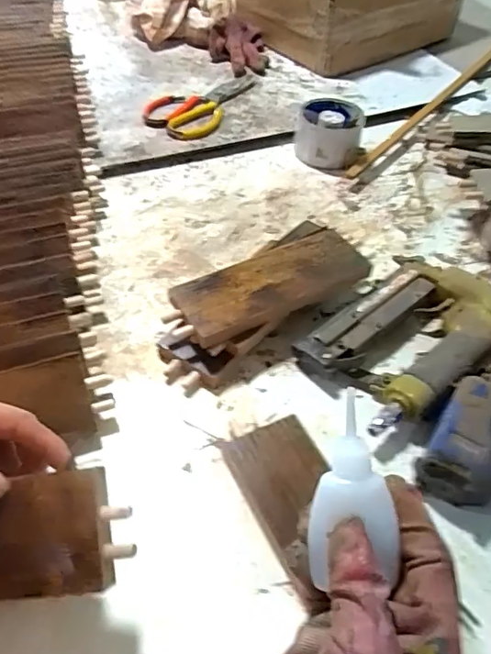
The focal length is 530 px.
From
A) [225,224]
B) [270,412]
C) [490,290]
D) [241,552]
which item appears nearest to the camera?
[241,552]

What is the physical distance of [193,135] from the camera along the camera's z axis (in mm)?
702

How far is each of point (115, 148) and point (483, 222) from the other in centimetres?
45.9

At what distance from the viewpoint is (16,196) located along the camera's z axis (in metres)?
0.536

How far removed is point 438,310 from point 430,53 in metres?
0.638

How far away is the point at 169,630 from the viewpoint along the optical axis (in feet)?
1.071

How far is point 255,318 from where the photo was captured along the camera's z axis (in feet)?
1.492

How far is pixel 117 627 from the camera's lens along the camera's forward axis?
0.324 meters

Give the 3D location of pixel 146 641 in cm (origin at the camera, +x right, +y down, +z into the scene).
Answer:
(-6.1, 19.2, 32.1)

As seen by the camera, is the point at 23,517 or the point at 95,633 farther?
the point at 95,633

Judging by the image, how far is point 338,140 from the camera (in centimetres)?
66.9

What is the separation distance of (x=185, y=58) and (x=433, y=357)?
695 millimetres

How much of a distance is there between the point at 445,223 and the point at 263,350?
0.299 m

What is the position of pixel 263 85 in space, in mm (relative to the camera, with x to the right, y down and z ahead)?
(28, -371, 816)

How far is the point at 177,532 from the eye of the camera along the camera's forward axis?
37.0 cm

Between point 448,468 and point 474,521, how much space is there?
0.051 meters

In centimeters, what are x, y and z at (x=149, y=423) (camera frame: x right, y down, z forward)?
(-7.8, 7.8, 42.6)

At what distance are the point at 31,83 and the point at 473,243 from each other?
1.869 feet

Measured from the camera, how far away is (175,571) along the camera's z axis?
1.154 feet

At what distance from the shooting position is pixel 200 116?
29.00 inches

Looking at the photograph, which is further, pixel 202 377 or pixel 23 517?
pixel 202 377

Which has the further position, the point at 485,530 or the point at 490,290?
the point at 490,290

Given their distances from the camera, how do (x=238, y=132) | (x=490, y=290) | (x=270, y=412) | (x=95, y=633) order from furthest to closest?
(x=238, y=132) > (x=490, y=290) > (x=270, y=412) > (x=95, y=633)
